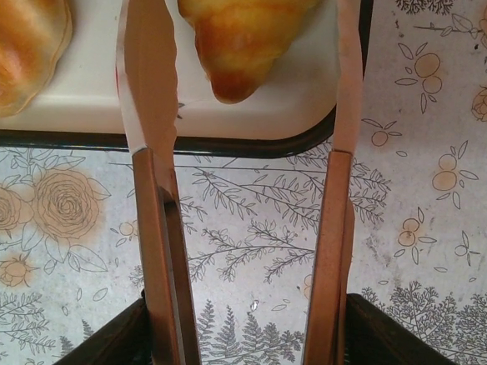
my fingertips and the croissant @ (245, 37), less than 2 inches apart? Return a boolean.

False

